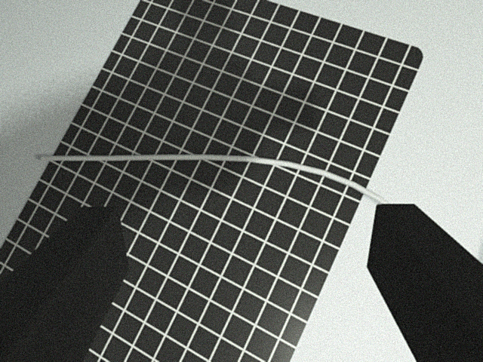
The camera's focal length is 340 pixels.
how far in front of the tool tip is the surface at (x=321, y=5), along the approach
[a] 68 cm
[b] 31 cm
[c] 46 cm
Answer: b
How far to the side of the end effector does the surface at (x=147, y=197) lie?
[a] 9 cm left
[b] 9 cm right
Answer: a
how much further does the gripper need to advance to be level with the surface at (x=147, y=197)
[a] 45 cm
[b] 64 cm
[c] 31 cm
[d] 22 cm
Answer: d
